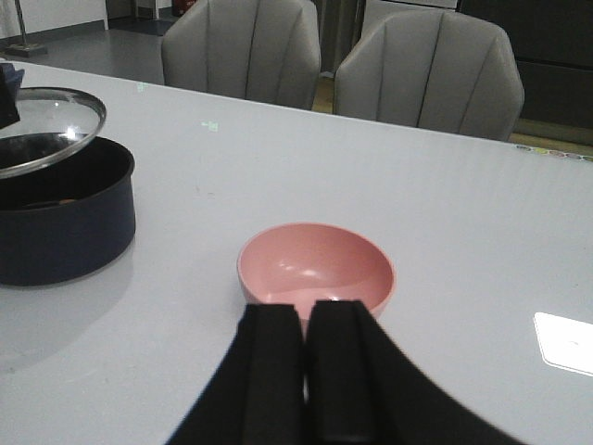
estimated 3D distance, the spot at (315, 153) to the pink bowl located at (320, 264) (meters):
0.326
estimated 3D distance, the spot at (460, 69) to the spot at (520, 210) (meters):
0.683
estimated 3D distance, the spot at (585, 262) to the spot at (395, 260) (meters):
0.225
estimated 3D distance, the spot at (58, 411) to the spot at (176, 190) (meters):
0.323
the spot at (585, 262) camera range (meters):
0.528
